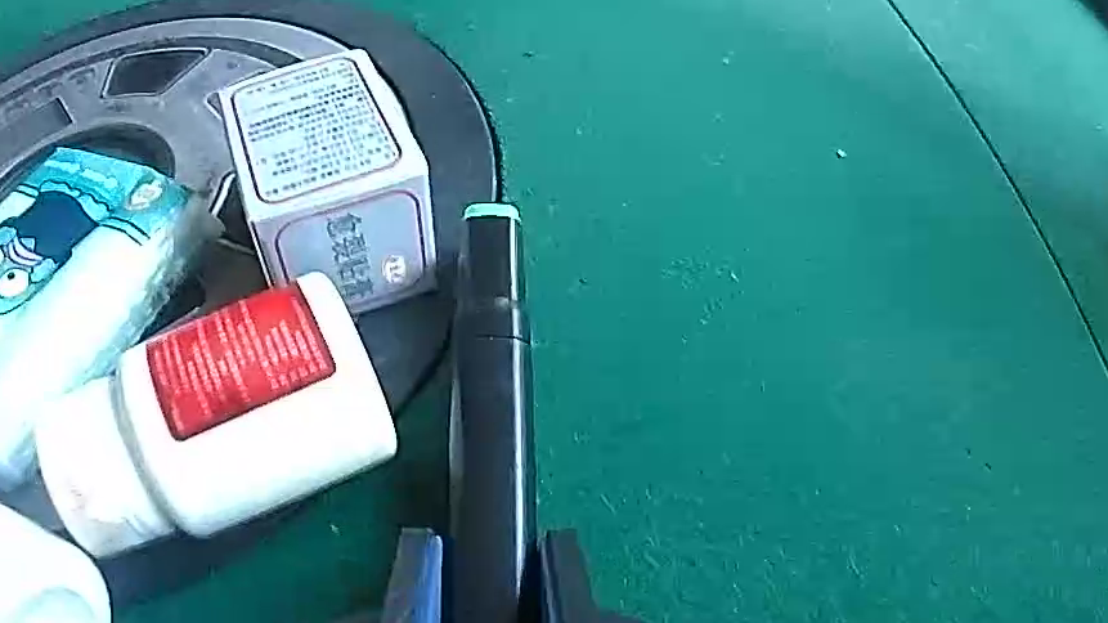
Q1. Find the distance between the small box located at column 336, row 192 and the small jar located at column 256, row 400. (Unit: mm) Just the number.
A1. 44

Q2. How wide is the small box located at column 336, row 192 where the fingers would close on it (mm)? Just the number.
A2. 36

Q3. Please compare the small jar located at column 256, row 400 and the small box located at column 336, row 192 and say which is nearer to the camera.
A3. small jar

